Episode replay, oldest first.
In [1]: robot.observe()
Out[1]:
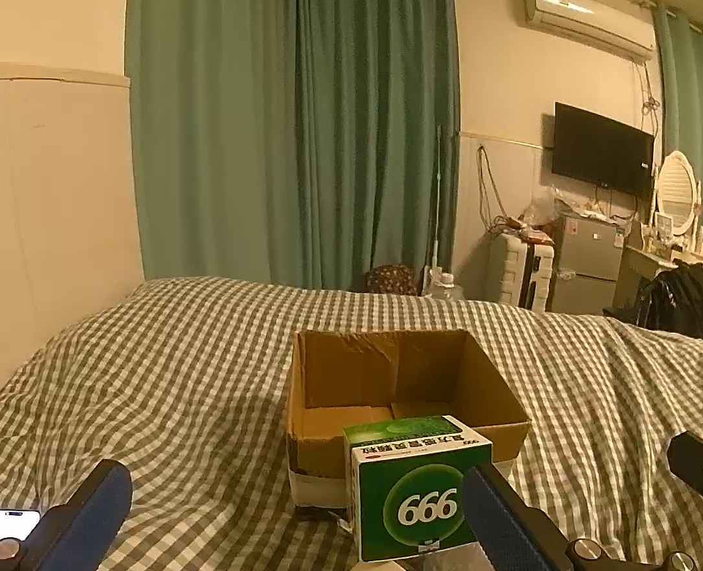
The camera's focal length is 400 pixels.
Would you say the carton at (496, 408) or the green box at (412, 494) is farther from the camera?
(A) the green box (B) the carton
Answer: (B) the carton
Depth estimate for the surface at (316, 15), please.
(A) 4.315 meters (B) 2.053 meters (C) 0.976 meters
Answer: (B) 2.053 meters
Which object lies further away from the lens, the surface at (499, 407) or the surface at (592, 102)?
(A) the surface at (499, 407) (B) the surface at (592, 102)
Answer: (B) the surface at (592, 102)
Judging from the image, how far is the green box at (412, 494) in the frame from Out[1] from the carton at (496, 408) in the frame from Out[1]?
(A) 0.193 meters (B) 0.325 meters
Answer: (A) 0.193 meters
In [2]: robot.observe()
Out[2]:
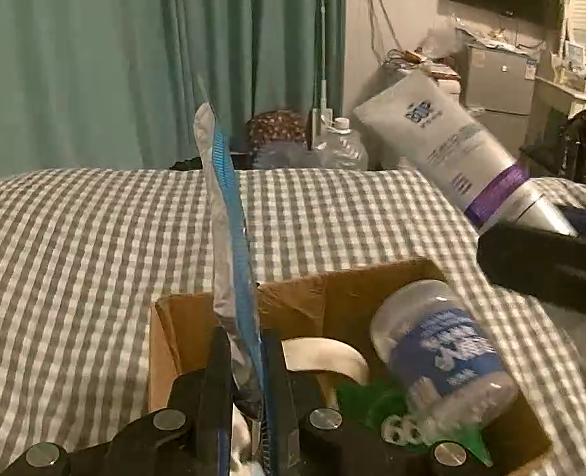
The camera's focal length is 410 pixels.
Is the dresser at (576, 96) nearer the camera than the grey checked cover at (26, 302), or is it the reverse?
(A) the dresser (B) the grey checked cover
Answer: (B) the grey checked cover
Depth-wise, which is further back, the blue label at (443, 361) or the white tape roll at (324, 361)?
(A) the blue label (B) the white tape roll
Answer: (B) the white tape roll
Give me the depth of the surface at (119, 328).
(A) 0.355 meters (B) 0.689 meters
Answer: (A) 0.355 meters
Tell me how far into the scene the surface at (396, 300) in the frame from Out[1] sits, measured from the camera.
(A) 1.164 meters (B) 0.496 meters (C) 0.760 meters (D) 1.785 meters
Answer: (C) 0.760 meters
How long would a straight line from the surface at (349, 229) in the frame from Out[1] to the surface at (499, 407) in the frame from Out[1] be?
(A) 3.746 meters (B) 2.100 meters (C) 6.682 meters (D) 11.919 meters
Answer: (B) 2.100 meters
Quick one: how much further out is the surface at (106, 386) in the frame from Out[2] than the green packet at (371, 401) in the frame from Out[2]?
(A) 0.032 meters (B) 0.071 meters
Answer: (B) 0.071 meters
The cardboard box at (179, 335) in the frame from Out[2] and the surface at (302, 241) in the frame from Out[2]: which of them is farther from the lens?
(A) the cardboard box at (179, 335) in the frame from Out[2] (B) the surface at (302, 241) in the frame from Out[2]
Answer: (B) the surface at (302, 241) in the frame from Out[2]
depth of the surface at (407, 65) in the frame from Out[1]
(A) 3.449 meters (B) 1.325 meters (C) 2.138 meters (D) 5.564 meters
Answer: (C) 2.138 meters
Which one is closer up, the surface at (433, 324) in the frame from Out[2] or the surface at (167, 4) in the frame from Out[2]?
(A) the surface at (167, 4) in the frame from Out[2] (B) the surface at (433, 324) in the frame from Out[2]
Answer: (B) the surface at (433, 324) in the frame from Out[2]
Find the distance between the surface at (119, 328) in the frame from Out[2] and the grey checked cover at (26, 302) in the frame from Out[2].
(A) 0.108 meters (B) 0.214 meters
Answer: (A) 0.108 meters
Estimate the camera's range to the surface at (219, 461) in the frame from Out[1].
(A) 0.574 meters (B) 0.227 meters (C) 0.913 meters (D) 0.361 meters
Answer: (D) 0.361 meters
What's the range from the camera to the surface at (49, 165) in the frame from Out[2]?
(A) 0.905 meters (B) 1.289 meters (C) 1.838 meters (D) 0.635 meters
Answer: (A) 0.905 meters
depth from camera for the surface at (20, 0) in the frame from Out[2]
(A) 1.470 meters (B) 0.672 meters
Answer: (B) 0.672 meters
